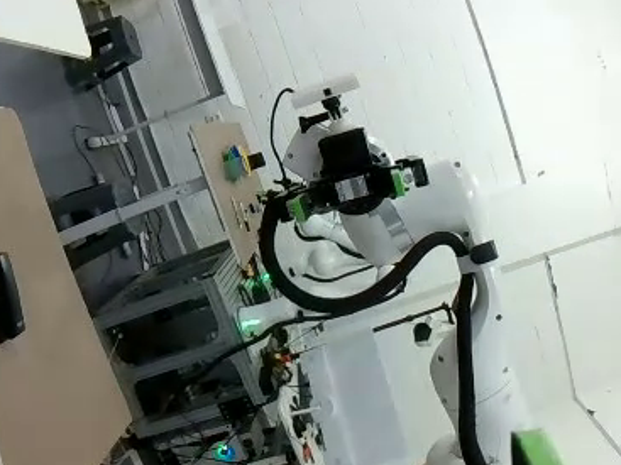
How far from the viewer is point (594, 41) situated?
11.153 feet

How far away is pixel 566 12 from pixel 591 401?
2519mm

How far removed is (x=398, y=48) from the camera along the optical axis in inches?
140.66

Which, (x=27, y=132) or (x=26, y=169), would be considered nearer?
(x=26, y=169)

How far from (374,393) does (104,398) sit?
58.23 inches

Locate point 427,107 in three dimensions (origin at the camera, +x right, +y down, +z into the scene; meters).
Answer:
(0.699, -0.763, 3.617)

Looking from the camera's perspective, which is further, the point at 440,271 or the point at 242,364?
the point at 440,271

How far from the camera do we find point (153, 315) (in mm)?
2610

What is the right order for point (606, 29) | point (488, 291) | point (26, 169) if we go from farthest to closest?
point (606, 29), point (26, 169), point (488, 291)

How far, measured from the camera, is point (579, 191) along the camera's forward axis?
11.724 ft

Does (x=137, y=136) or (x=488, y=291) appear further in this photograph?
(x=137, y=136)

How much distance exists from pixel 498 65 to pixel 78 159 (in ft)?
8.064

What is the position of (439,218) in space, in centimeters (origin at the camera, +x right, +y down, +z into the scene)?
(15.6, -1.8, 73.7)

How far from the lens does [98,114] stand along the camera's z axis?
11.555 feet

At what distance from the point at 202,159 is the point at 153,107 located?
183.5cm

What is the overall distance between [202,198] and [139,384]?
1631 millimetres

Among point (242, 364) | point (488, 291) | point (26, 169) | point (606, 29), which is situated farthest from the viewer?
point (606, 29)

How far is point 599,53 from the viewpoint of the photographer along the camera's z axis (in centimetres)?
340.9

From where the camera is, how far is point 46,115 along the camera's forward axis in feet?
9.372

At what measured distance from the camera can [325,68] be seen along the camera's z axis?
3.643 metres

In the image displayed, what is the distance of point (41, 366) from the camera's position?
83.8cm

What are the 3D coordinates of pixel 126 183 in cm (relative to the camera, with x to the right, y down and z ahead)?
(-110.4, -30.9, 357.5)

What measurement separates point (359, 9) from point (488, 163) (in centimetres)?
121.3
